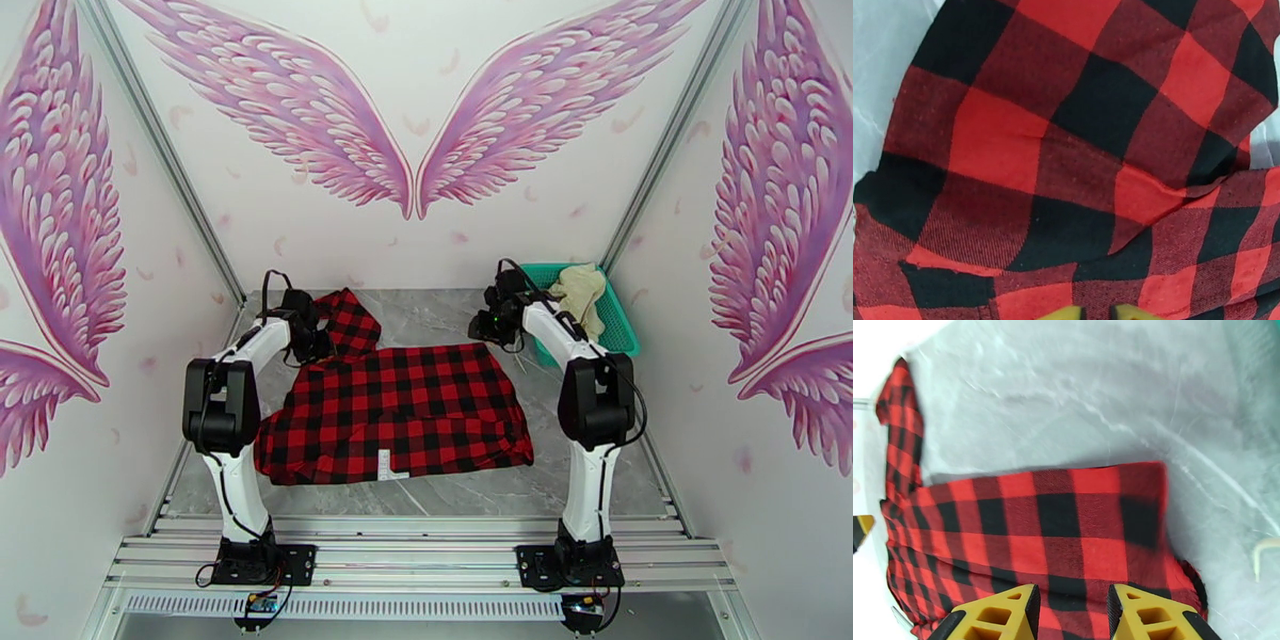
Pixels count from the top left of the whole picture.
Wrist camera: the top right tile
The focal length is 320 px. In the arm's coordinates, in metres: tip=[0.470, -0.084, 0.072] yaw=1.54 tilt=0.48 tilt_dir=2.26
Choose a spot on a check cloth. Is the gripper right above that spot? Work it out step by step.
Check cloth: pixel (1108, 110)
Where the gripper would land: (1061, 250)
Gap right in the picture ~ 0.025 m
Gap up in the picture ~ 0.060 m
Picture right, in the arm's axes = (cos(yaw), sin(yaw)) = (cos(1.54), sin(1.54)) = (0.031, 1.000)
Picture up, in the arm's axes = (-sin(yaw), cos(yaw)) = (-1.000, 0.031)
Move = gap right * picture right + gap up * picture up = 0.025 * (0.031, 1.000) + 0.060 * (-1.000, 0.031) = (-0.059, 0.027) m
Goal = tip + move = (0.470, -0.084) + (-0.059, 0.027) = (0.411, -0.057) m
Length of the move = sqrt((-0.059)**2 + 0.027**2) = 0.065 m
Lined up (within 0.02 m)? 0.065 >= 0.02, so no
